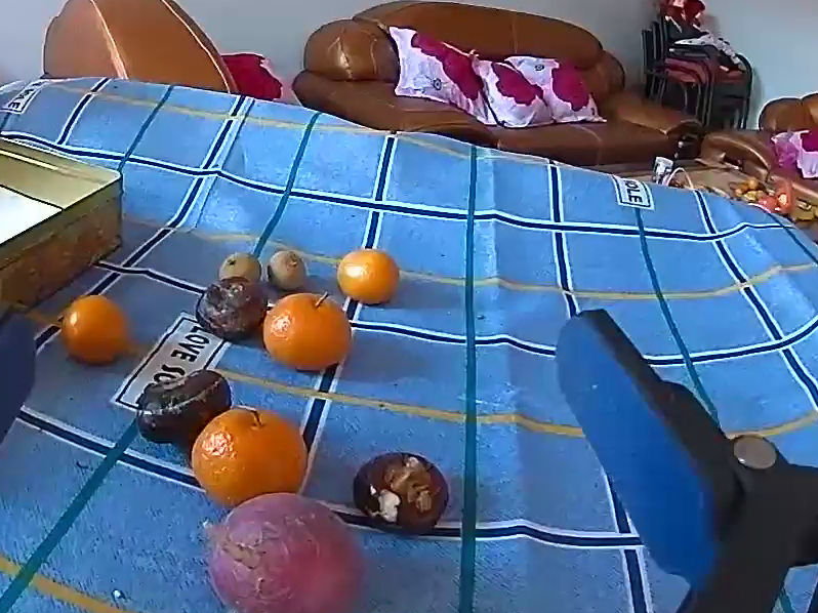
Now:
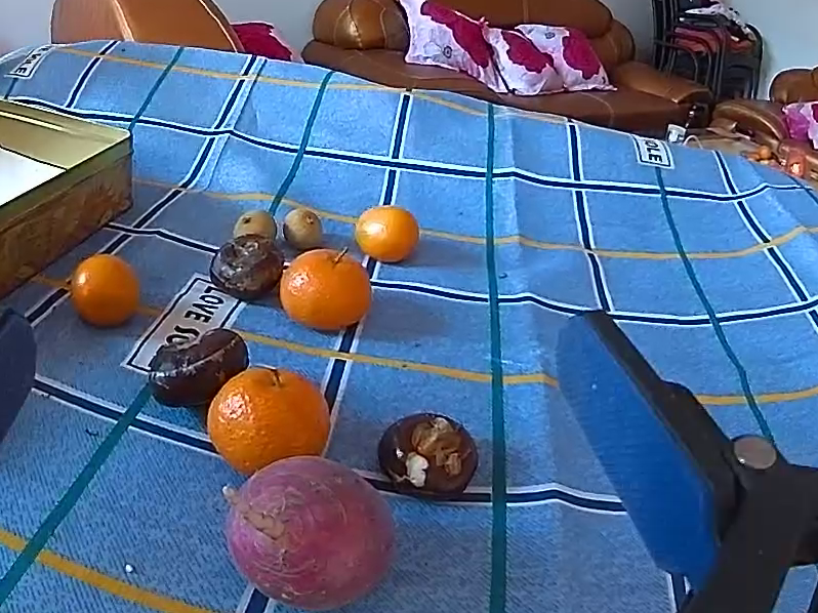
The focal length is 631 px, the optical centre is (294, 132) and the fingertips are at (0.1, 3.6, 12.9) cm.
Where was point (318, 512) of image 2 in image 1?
[292, 545]
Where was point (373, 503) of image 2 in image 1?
[346, 537]
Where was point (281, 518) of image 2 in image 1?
[258, 550]
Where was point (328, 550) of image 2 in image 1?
[302, 580]
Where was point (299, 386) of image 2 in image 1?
[279, 426]
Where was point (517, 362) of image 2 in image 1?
[491, 402]
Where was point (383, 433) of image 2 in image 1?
[359, 470]
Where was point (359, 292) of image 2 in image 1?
[339, 334]
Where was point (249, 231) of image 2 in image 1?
[234, 273]
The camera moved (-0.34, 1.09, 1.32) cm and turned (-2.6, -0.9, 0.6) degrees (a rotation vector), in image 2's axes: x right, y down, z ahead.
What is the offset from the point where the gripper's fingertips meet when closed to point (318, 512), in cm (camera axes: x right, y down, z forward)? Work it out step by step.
In image 1: (292, 545)
Lens distortion: too large to triangulate
Depth by eye ≈ 15.5 cm
Right of the camera ≈ 0.7 cm
Down from the camera ≈ 10.8 cm
From the fingertips = (right, down, depth) - fingertips = (0.7, 10.8, 15.5) - (0.1, 3.6, 12.9) = (0.6, 7.2, 2.6) cm
Is that point where the fingertips would close? no
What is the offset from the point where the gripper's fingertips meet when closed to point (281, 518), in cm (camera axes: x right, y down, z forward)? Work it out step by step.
In image 1: (258, 550)
Lens distortion: too large to triangulate
Depth by eye ≈ 15.4 cm
Right of the camera ≈ -0.4 cm
Down from the camera ≈ 10.9 cm
From the fingertips = (right, down, depth) - fingertips = (-0.4, 10.9, 15.4) - (0.1, 3.6, 12.9) = (-0.5, 7.3, 2.5) cm
Is that point where the fingertips would close? no
